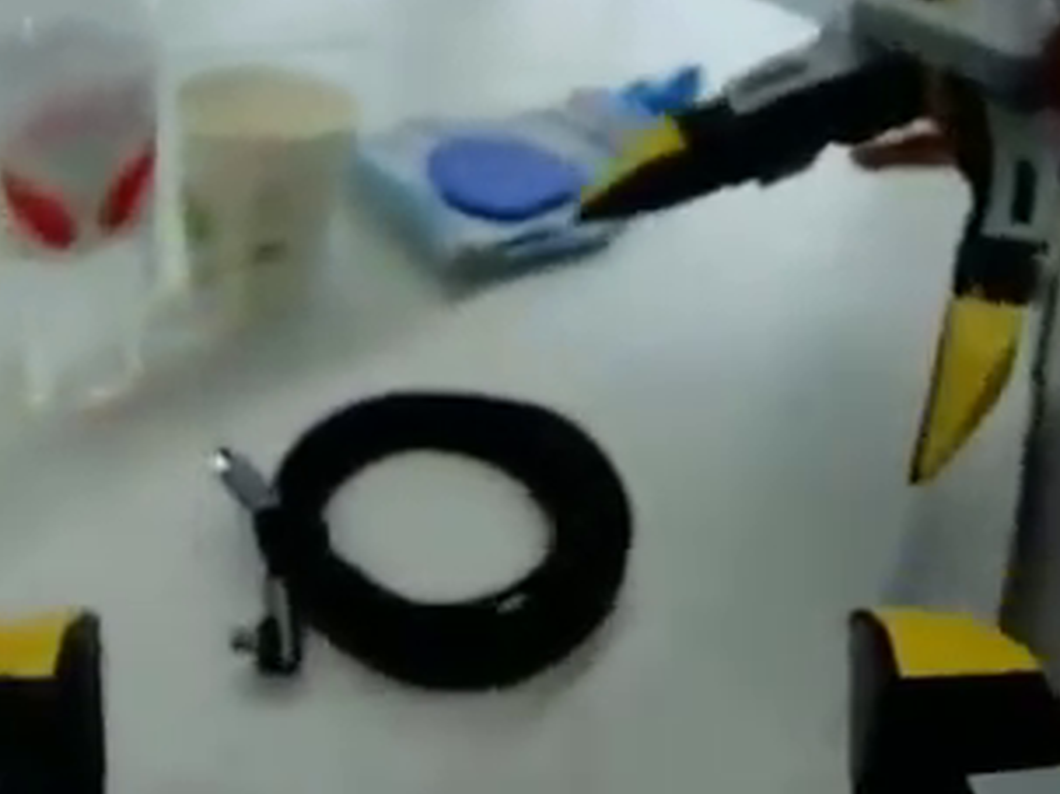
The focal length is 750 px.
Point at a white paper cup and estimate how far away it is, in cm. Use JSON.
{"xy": [267, 134], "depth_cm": 22.1}
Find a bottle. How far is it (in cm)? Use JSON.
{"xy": [64, 19], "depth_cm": 14.9}
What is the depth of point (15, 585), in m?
0.159
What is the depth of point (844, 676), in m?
0.189
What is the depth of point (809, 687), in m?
0.184
